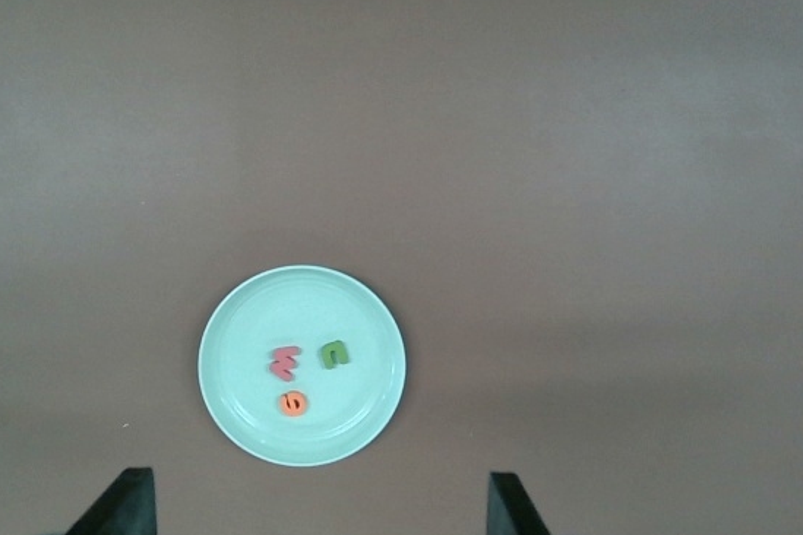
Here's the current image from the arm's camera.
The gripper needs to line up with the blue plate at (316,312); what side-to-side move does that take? 1.2 in left
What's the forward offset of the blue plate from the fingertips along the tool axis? 15.4 in
